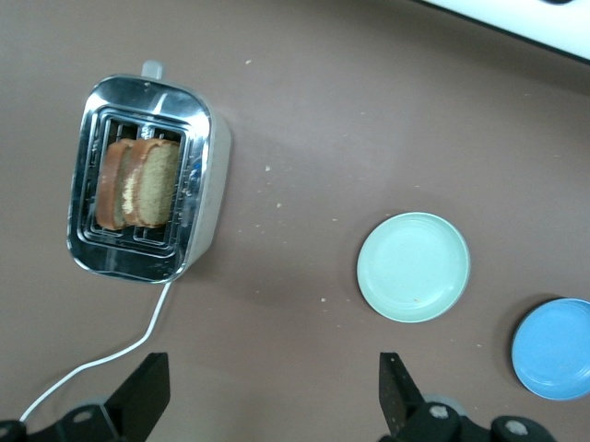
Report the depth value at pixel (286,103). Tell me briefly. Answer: Approximately 599 millimeters.
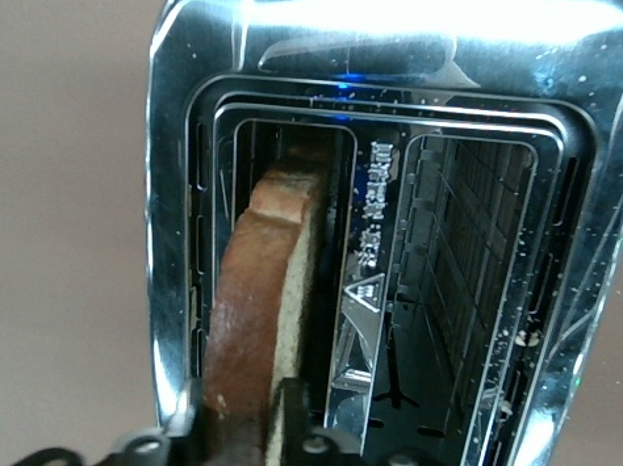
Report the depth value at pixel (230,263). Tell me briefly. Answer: Approximately 140 millimeters.
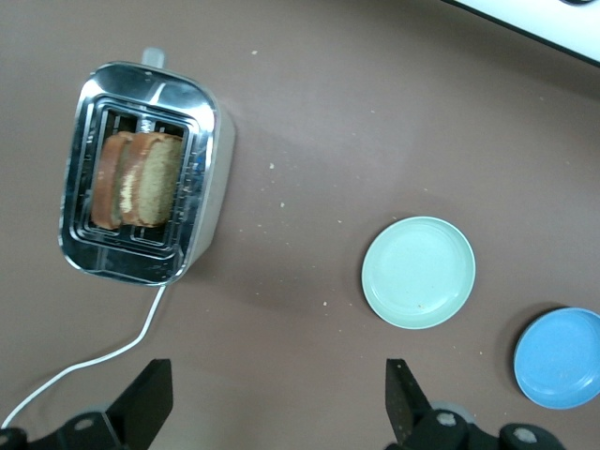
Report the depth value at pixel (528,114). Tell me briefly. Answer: Approximately 610 millimeters.
